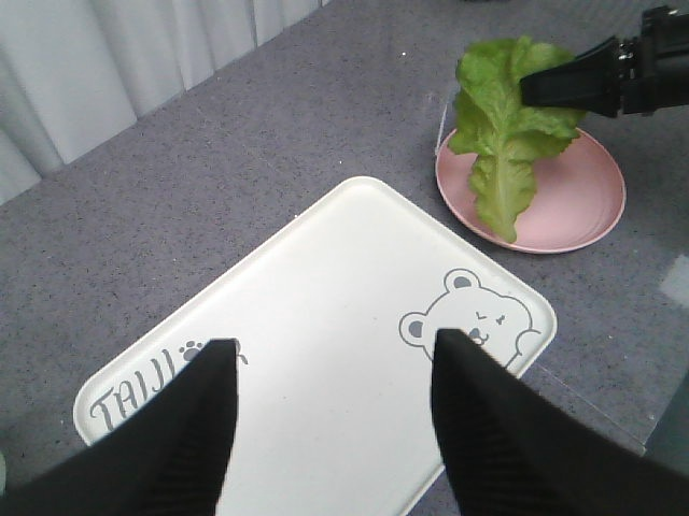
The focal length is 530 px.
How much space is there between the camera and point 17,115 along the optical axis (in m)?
0.568

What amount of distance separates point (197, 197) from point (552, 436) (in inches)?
22.13

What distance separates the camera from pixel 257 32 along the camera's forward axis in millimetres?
746

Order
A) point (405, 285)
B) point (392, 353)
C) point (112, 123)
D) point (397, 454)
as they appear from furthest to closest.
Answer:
point (112, 123), point (405, 285), point (392, 353), point (397, 454)

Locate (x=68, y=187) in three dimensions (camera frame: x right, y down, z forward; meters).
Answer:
(-0.299, -0.053, 0.617)

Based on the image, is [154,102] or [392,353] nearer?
[392,353]

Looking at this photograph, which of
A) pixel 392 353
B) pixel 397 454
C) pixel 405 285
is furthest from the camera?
pixel 405 285

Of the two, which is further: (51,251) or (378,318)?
(51,251)

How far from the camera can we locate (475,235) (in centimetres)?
55.7

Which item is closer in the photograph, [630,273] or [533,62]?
[533,62]

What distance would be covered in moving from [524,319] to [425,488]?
17.9cm

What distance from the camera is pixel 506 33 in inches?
29.58

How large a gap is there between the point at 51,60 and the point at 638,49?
0.527m

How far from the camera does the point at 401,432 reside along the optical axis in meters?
0.446

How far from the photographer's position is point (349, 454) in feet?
1.436

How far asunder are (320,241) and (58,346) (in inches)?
10.52

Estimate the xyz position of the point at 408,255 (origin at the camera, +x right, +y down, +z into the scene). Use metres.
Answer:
(0.081, 0.022, 0.544)

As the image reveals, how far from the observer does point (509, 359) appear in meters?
0.480

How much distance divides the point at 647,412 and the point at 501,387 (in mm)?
456

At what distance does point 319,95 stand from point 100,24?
0.266m

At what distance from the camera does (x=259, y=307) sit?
1.687ft

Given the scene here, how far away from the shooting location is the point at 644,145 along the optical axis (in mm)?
633

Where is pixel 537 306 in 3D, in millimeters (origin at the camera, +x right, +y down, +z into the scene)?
(197, 70, 506)
